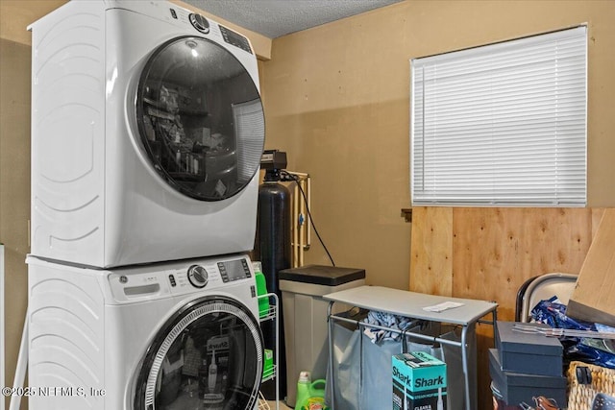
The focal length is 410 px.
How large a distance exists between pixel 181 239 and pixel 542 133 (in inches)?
78.7

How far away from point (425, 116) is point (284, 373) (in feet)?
6.33

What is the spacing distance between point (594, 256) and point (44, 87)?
251 cm

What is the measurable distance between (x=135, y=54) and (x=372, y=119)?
1804 mm

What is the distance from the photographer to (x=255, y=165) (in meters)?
1.92

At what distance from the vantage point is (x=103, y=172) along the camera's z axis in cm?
145

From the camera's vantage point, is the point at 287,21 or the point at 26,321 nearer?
the point at 26,321

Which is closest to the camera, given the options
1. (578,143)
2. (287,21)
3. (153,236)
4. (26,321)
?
(153,236)

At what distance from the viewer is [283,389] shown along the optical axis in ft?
9.09

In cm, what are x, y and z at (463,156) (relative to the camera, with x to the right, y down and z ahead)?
(96, -30, 255)

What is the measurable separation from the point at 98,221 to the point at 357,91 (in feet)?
6.80

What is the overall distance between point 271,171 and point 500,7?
175 centimetres

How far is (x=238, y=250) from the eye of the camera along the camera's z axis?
6.33 ft

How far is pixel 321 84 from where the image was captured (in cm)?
318

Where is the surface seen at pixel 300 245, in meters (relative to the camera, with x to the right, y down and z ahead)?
(-0.06, 0.32, 3.23)

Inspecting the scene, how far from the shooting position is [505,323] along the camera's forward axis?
1824mm

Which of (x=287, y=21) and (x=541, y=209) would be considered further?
(x=287, y=21)

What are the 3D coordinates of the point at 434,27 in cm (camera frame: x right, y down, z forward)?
(81, -113, 264)

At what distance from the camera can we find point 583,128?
7.18ft

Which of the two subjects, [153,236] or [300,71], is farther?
[300,71]

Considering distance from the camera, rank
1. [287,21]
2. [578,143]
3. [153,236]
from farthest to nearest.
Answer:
[287,21]
[578,143]
[153,236]

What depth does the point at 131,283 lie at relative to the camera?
1496 mm

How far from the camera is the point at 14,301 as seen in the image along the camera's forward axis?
2047mm
